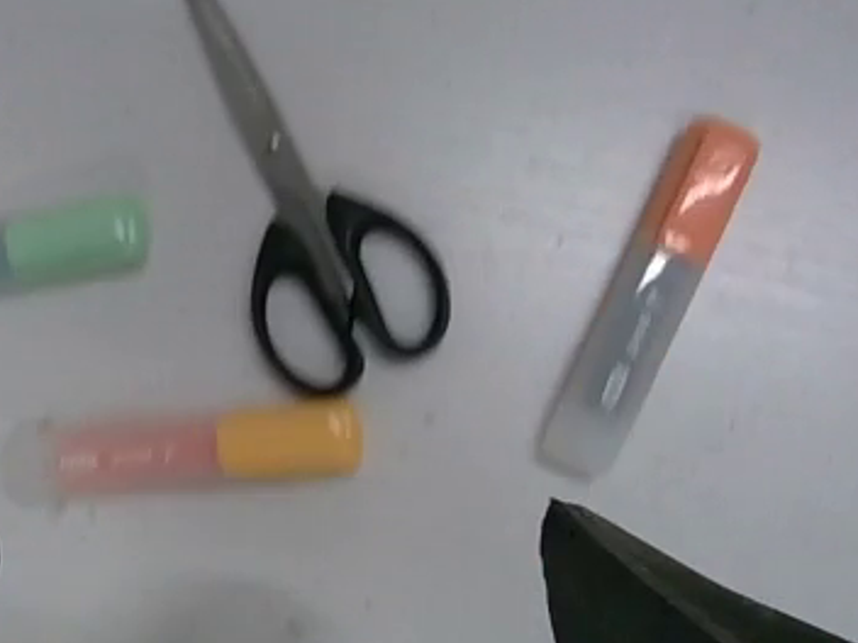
**Question:** Determine if the end effector, advanced 40 cm along its pointing direction, would still be short of the scissors @ x=296, y=230.
**Answer:** no

**Question:** how far left or right do the fingers have to go to be in line with the scissors @ x=296, y=230
**Answer:** 0.5 cm to the right

